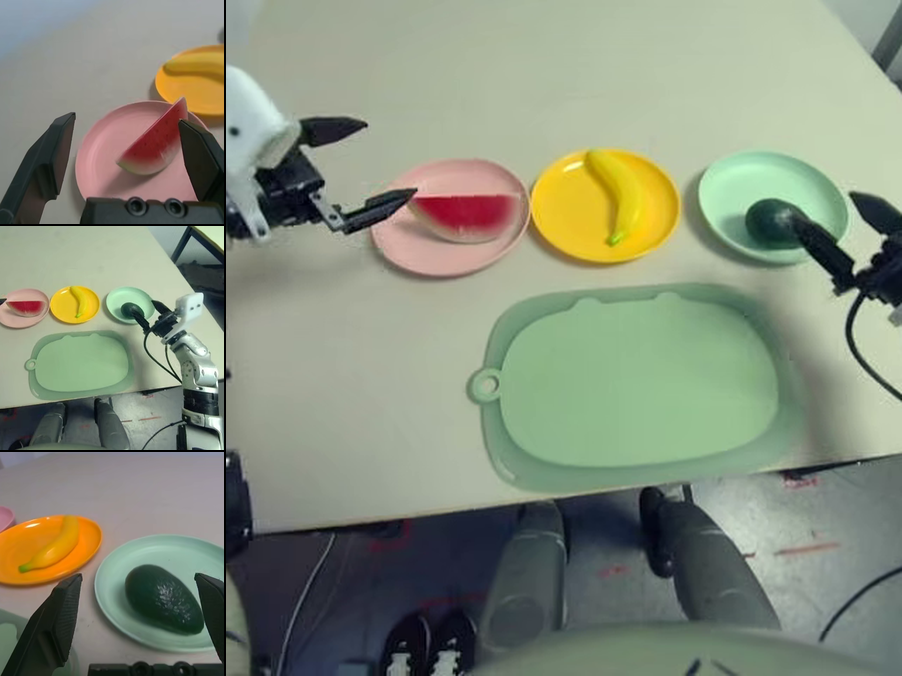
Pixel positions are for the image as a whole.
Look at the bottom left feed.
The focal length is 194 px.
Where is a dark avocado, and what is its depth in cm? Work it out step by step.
Location: (164, 598)
Endpoints: (130, 571), (198, 633)
Span in the image = √((198 - 130)² + (633 - 571)²) = 92 px
Physical span ≈ 8.2 cm
Distance = focal length × physical span / span in the image = 194 × 8.2 / 92 = 17.3 cm
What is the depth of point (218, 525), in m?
0.334
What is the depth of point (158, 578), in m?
0.180
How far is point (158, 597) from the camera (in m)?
0.173
